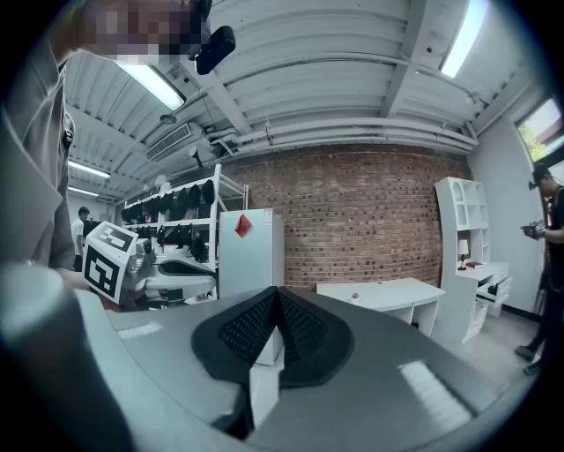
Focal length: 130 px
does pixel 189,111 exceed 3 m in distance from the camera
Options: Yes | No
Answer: No
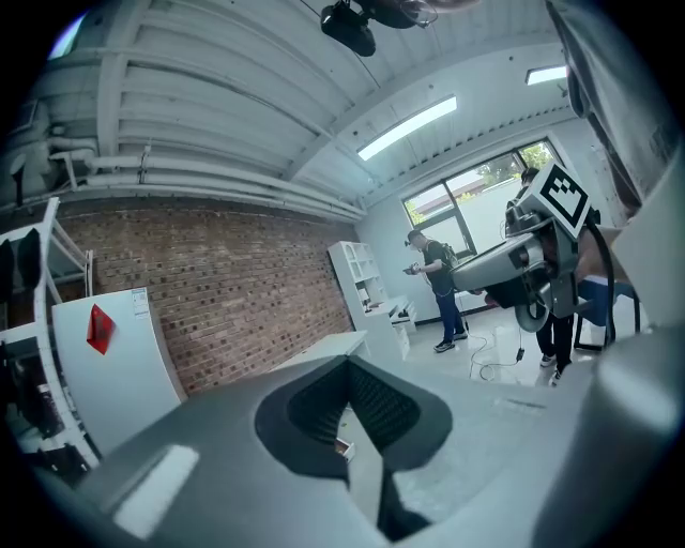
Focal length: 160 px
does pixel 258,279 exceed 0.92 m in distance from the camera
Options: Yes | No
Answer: Yes
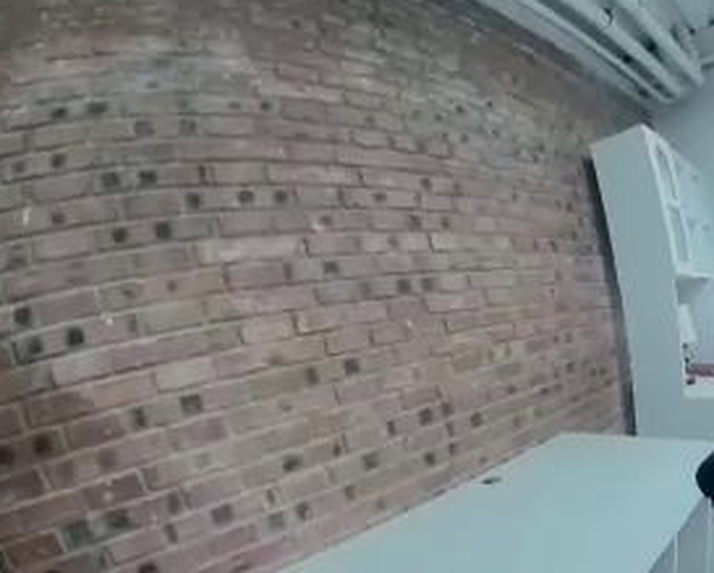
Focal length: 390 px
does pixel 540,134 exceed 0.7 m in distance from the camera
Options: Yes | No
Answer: Yes
